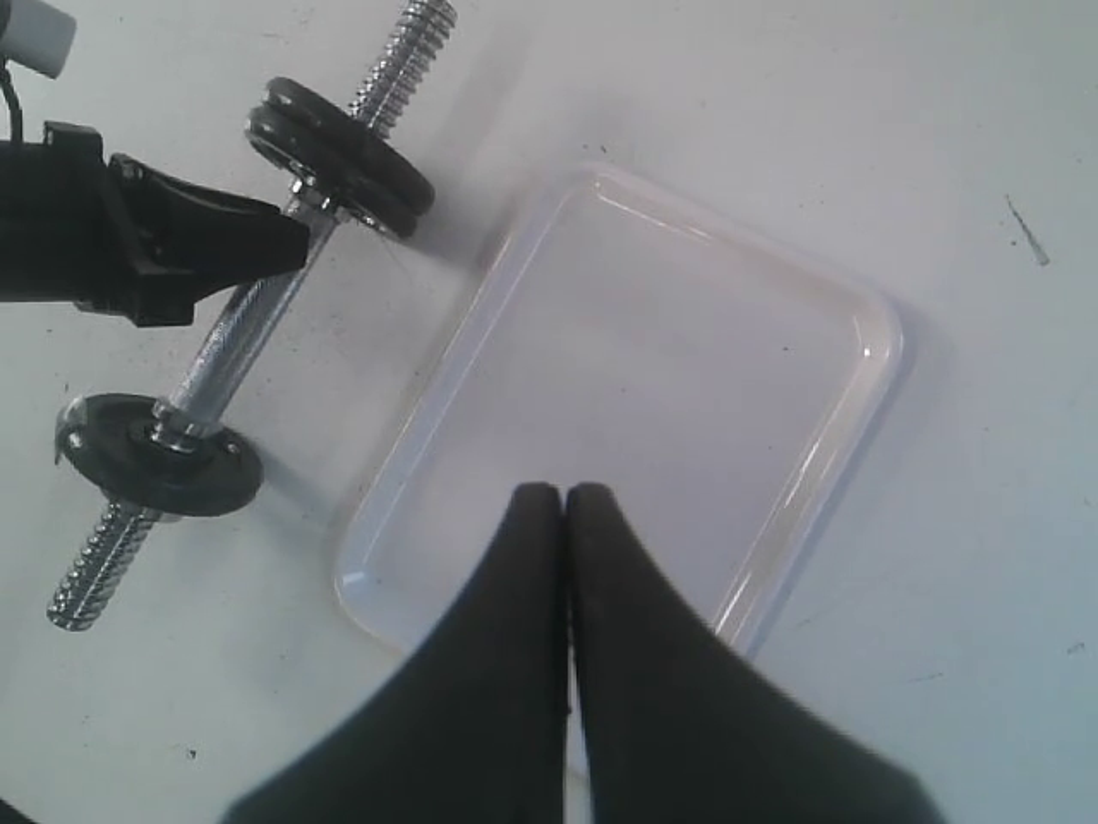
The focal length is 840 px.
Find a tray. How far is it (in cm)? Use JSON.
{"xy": [651, 380], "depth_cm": 43.3}
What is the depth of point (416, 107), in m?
0.493
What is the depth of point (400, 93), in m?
0.434
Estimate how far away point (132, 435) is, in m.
0.399
